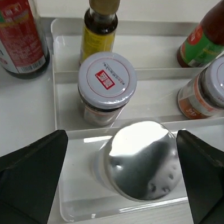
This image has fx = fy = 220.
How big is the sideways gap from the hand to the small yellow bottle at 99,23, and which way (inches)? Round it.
left: 1 inch
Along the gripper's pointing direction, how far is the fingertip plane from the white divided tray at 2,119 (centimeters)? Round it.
around 9 centimeters
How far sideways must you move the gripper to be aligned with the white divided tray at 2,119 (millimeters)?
left: 159 millimeters
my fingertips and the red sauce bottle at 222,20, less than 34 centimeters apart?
yes
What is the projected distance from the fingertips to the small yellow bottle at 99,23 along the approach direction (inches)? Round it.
around 5 inches
